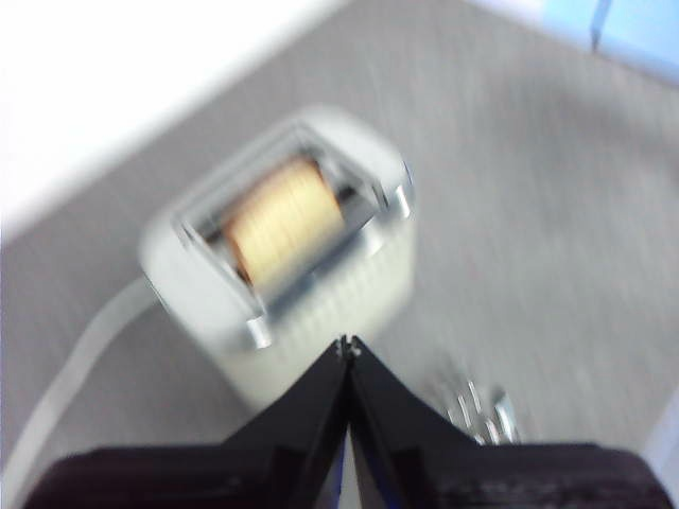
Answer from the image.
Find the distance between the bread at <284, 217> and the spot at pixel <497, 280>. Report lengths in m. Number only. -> 0.316
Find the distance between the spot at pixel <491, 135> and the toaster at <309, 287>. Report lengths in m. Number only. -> 0.469
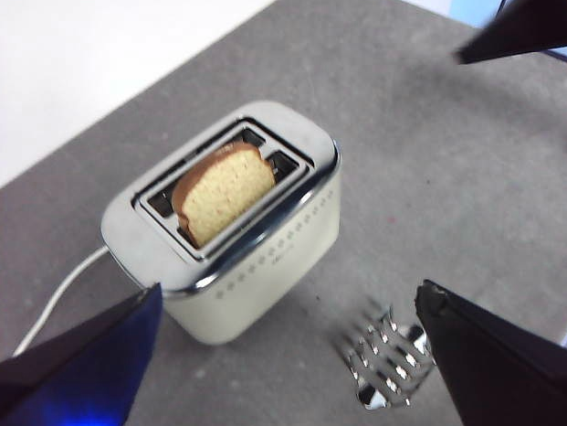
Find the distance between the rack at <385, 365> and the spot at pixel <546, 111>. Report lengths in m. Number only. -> 0.504
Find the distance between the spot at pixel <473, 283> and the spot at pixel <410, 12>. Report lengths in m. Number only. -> 0.604
